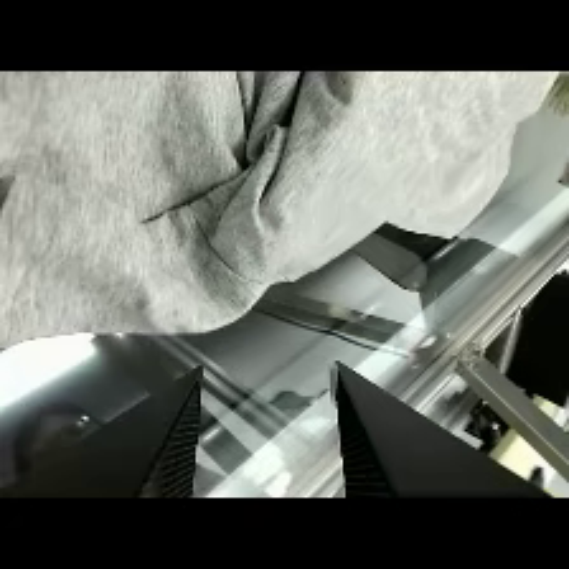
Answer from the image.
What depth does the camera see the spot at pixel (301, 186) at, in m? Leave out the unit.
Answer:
0.243
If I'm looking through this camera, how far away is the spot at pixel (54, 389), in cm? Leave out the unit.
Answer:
24.1
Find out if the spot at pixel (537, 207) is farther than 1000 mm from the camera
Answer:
no
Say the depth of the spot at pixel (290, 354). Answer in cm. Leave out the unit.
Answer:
37.8
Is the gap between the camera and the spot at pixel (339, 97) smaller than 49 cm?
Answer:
yes
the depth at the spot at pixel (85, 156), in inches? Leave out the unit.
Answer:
7.8
